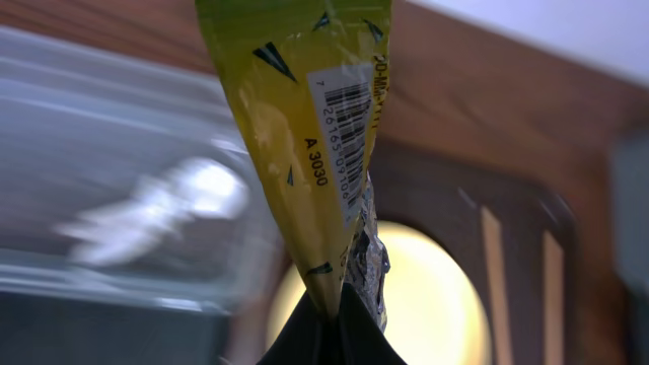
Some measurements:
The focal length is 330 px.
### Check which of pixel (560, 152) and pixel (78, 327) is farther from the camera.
pixel (560, 152)

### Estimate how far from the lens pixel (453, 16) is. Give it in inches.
approx. 14.9 inches

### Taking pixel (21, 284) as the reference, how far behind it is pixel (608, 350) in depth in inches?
approx. 4.0 inches

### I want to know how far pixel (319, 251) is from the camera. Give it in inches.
approx. 3.2 inches

